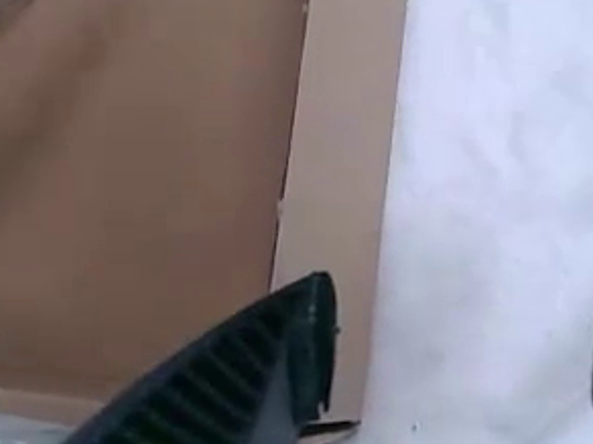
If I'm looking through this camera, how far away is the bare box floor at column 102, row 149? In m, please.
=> 0.238 m.
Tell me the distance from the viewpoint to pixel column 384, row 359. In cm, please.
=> 19.9 cm.
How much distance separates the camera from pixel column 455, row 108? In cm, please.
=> 20.1 cm.
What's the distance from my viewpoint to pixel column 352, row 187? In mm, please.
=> 184 mm.
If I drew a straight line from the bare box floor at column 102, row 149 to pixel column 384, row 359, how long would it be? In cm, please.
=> 9.2 cm.
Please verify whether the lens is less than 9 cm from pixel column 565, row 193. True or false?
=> False.
